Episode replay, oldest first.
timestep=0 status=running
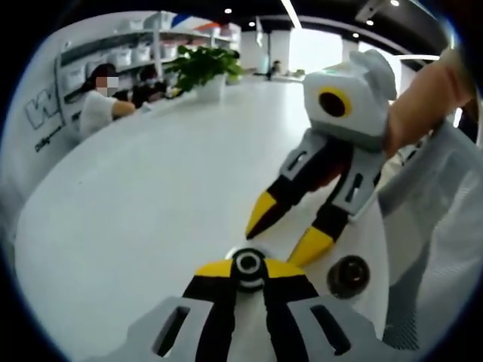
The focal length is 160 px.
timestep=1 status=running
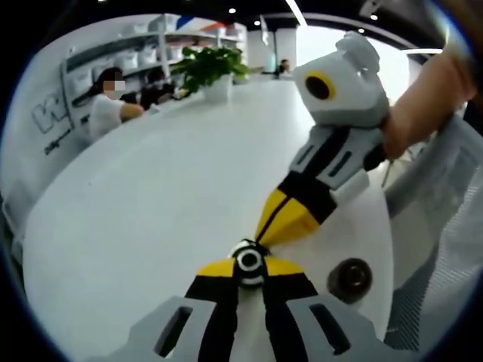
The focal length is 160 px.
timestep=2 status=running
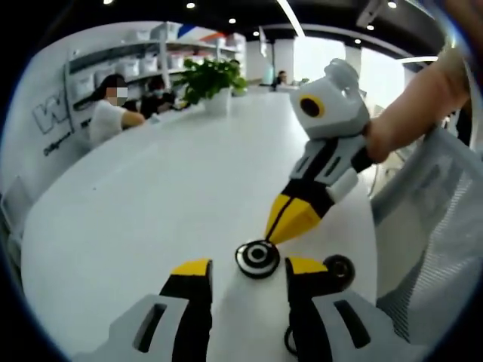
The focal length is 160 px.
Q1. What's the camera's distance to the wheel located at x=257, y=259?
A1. 5.8 inches

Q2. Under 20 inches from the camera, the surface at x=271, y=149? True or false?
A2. true

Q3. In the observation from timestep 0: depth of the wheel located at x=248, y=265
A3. 4.9 inches

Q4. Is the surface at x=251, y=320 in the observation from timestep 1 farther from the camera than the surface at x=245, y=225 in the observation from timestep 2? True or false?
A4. false

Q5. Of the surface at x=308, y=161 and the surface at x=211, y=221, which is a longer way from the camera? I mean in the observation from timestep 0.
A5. the surface at x=211, y=221

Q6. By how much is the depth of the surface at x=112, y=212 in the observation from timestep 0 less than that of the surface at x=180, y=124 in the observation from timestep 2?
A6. 17.9 inches

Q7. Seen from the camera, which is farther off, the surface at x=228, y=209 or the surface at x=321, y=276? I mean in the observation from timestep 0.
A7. the surface at x=228, y=209

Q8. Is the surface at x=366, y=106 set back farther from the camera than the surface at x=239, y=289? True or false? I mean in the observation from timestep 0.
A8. false

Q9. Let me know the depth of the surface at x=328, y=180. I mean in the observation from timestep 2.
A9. 4.9 inches

